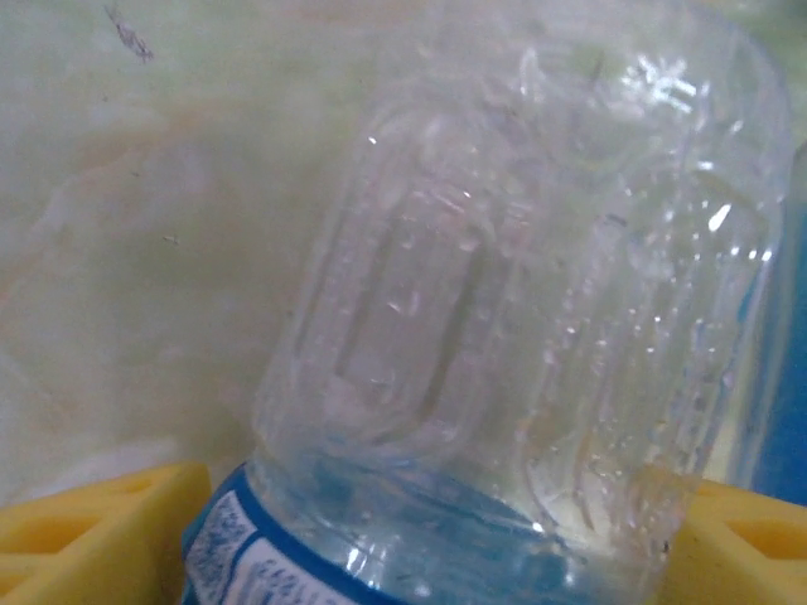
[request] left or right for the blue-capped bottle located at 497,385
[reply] Right
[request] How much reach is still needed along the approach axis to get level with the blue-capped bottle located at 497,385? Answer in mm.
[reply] About 10 millimetres
